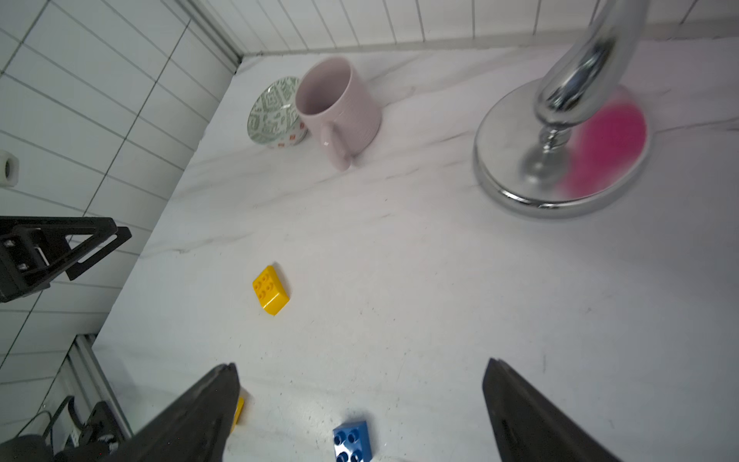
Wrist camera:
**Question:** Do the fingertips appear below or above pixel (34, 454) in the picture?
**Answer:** above

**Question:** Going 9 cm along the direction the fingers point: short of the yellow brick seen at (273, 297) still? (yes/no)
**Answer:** yes

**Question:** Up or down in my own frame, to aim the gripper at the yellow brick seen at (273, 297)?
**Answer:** down

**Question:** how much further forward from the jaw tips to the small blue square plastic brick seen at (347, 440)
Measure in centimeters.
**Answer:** 8.1 cm

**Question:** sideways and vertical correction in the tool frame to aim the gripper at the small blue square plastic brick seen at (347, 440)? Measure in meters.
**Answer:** left: 0.012 m; down: 0.201 m

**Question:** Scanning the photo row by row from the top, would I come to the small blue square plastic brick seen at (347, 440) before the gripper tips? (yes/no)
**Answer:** no

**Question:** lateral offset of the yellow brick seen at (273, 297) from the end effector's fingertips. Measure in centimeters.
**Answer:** left: 11.8 cm

